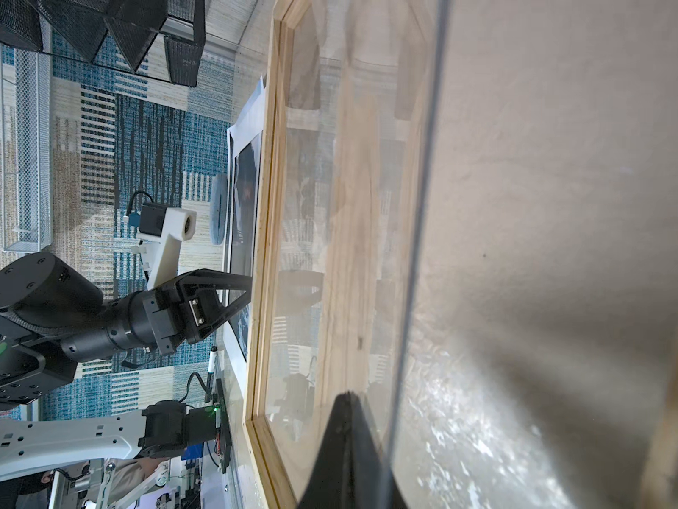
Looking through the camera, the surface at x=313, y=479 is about 0.063 metres away.
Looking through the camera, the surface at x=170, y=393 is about 0.889 metres away.
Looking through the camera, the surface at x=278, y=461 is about 0.283 metres away.
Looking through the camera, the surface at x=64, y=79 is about 0.637 metres away.
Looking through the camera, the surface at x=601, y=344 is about 0.068 metres away.
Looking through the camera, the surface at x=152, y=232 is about 0.315 metres away.
